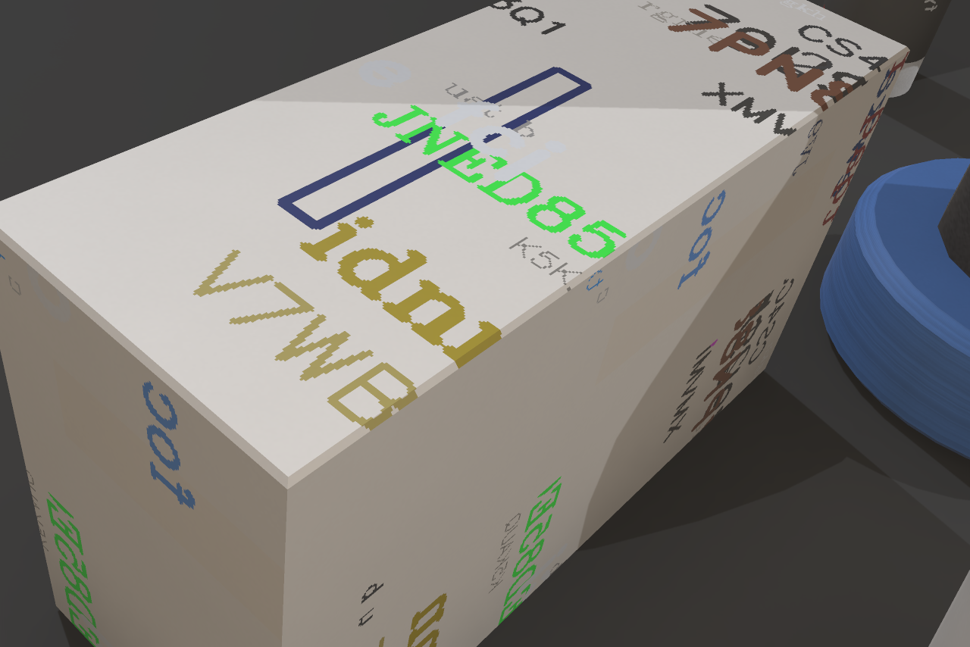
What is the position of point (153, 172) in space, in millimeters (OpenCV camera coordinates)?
(-48, -22, 156)

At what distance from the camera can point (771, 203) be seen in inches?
8.17

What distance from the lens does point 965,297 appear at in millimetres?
269

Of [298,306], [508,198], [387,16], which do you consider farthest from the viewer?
[387,16]

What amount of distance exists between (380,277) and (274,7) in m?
0.28

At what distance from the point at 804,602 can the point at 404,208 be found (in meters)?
0.14

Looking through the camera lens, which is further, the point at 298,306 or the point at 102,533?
the point at 102,533

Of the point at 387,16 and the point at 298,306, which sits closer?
the point at 298,306

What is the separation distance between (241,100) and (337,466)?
249mm

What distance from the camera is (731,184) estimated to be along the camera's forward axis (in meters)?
0.18

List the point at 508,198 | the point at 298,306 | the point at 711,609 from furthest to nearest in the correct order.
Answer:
the point at 711,609, the point at 508,198, the point at 298,306

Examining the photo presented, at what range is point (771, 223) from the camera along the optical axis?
215mm

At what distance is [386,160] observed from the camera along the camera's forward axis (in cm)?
16.7

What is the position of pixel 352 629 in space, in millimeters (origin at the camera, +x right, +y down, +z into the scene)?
(-19, 45, 157)

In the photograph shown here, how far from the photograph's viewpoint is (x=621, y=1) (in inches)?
8.70

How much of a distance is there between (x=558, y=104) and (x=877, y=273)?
12.8 centimetres

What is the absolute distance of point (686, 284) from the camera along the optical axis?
19.3 cm

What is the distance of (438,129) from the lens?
17.6cm

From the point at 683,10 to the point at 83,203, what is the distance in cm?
13.0

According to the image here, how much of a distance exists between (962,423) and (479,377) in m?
0.17

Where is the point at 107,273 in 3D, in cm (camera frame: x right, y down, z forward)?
(-4.9, -0.6, 13.9)

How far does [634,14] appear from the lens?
0.713 feet

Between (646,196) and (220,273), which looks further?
(646,196)
